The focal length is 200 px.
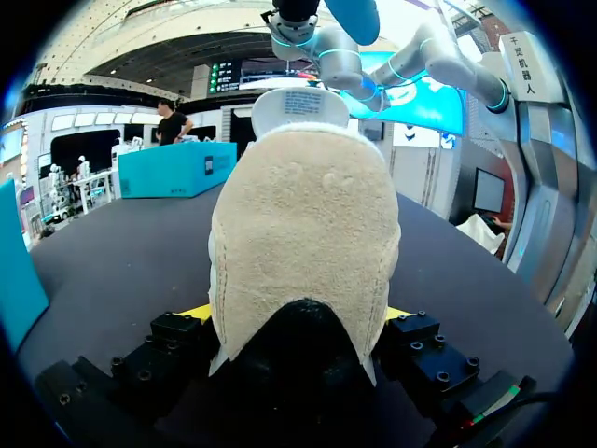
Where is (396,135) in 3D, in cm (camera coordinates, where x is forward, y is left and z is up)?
(398.3, -243.9, 226.2)

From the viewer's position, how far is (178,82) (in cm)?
476.3

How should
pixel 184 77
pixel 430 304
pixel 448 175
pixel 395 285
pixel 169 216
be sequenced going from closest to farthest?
pixel 430 304, pixel 395 285, pixel 169 216, pixel 448 175, pixel 184 77

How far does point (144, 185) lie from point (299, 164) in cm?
57.1

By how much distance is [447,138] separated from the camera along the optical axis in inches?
92.42

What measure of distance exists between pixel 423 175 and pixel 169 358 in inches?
168.89

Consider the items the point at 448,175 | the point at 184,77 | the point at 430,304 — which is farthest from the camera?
the point at 184,77

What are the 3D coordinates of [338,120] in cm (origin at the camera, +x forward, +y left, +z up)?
(14.0, -3.3, 8.7)

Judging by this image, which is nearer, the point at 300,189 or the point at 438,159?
the point at 300,189

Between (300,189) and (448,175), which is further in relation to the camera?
(448,175)

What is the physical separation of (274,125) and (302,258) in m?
0.123

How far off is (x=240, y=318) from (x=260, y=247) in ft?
0.085

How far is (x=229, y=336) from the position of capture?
0.061 metres

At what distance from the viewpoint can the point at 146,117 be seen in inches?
177.63

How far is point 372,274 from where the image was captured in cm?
6.2

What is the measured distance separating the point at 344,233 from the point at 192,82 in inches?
322.01

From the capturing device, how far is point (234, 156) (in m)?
0.709

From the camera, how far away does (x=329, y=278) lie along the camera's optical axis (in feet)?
0.199

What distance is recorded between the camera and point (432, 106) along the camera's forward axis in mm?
972

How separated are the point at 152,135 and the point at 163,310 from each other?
7646mm

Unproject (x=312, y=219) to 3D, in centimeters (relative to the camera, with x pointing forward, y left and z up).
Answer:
(6.1, -0.5, 0.3)

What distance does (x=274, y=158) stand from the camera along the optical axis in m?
0.061

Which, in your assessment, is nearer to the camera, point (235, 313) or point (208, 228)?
point (235, 313)
